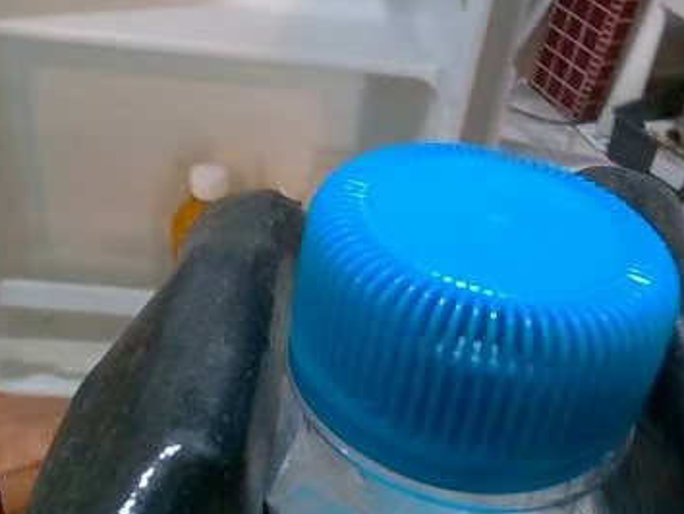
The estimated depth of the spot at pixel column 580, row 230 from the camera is 0.07 m.
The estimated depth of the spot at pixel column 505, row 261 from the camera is 0.06 m.
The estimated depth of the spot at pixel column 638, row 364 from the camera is 0.06 m.
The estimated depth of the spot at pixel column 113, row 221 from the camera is 0.66 m.
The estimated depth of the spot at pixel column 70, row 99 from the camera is 0.57 m.
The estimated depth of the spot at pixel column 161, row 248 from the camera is 0.68 m.
